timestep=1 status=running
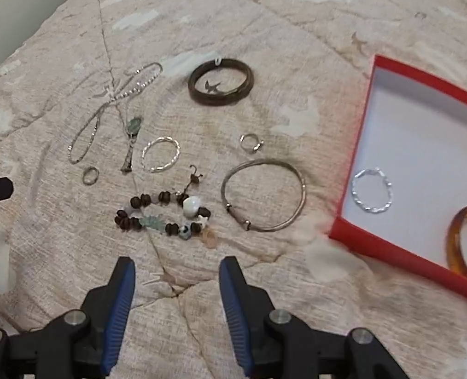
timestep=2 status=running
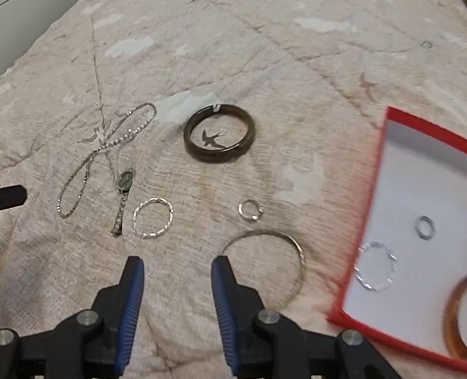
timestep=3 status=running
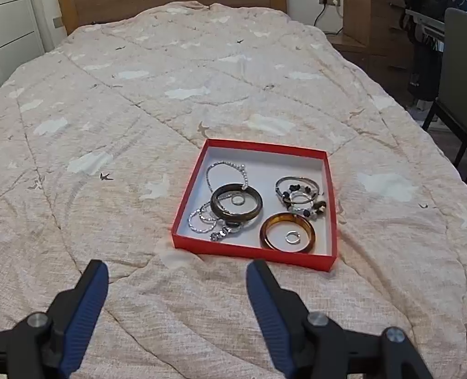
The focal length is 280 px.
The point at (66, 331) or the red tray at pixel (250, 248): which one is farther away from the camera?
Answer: The red tray at pixel (250, 248)
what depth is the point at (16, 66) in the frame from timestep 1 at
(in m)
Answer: 0.472 metres
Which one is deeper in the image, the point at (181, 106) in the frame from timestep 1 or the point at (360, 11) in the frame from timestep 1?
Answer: The point at (360, 11) in the frame from timestep 1
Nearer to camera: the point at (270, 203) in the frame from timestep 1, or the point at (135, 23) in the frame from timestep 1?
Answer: The point at (270, 203) in the frame from timestep 1
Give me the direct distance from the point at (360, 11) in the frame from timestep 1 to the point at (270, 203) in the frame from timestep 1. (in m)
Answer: 0.426 metres
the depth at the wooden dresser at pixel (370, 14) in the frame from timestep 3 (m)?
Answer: 1.338 metres
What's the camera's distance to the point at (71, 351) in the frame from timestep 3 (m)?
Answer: 0.060 metres
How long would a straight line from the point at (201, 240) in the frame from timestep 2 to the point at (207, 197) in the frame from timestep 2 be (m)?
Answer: 0.041 metres
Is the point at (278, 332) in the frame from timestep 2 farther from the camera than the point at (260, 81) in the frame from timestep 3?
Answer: No
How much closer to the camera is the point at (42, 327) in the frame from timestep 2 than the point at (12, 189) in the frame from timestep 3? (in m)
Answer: 0.236 metres
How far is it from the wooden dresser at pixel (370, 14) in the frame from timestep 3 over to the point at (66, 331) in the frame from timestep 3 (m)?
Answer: 1.912 metres
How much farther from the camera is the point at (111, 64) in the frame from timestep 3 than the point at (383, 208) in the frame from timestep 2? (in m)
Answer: 0.710 metres
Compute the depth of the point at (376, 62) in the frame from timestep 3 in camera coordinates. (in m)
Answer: 1.534 metres
